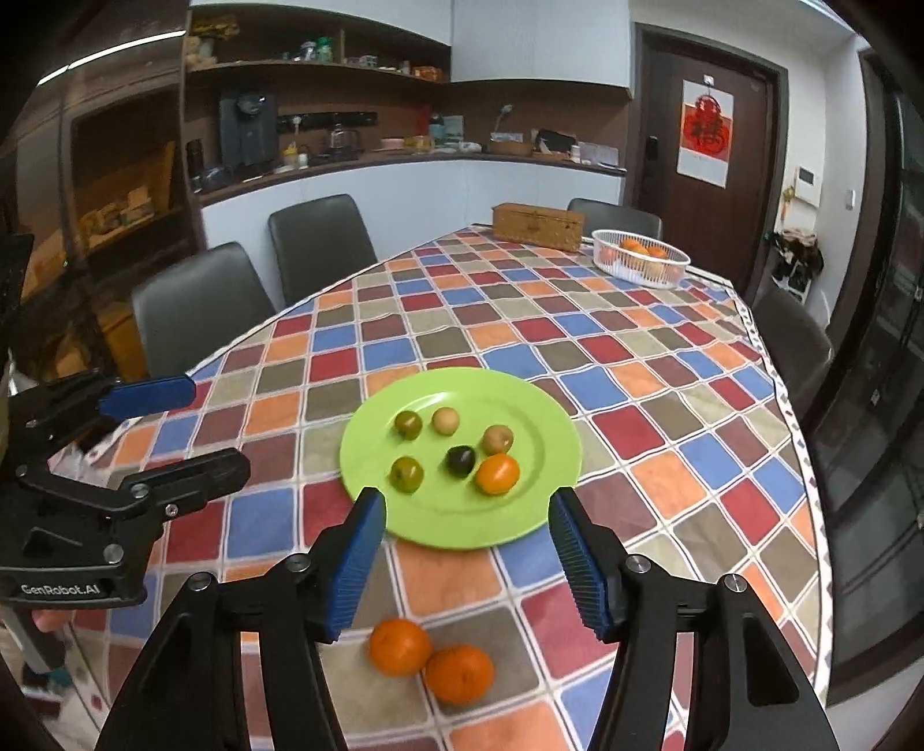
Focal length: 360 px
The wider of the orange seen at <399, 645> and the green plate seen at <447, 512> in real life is the green plate.
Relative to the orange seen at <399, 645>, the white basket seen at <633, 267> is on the right in the image.
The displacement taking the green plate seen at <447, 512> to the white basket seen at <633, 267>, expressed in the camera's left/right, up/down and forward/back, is 0.402 metres to the right, 0.395 metres up and 0.448 metres forward.
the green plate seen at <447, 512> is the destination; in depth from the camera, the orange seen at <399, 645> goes farther
